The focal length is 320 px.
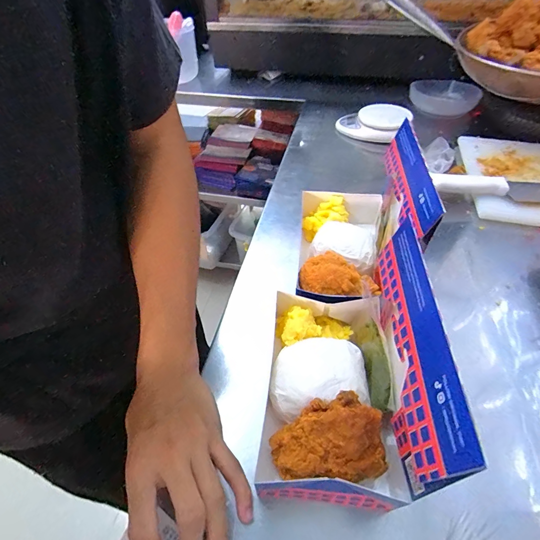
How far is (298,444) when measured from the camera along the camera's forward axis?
0.257 m

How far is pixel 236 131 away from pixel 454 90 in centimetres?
83.0

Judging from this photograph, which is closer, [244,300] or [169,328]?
[169,328]

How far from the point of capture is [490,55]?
57.6 cm

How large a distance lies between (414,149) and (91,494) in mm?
519

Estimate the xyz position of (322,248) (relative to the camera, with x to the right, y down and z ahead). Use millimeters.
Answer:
(67, -27, 407)

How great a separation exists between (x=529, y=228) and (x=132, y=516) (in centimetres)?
59.2

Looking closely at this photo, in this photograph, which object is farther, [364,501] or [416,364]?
[364,501]

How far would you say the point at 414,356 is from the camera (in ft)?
0.680

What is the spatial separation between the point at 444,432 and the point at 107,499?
0.380 meters

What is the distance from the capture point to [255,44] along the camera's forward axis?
929 mm

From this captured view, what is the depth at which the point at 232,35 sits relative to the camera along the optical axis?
92.1 centimetres

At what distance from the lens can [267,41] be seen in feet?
3.028

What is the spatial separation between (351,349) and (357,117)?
0.553m

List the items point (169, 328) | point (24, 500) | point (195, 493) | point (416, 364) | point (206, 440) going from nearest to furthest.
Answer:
1. point (416, 364)
2. point (195, 493)
3. point (206, 440)
4. point (169, 328)
5. point (24, 500)

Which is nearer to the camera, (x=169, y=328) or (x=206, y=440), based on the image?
(x=206, y=440)

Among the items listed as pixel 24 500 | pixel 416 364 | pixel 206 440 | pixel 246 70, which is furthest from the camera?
pixel 246 70

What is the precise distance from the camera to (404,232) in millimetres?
262

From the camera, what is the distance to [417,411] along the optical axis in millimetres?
191

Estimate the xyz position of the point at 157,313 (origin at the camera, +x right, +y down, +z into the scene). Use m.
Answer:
(-0.107, 0.041, 0.305)

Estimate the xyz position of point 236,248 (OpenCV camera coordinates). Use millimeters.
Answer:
(-129, -83, 1254)

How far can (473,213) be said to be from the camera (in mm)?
505

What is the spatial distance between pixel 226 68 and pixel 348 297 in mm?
933
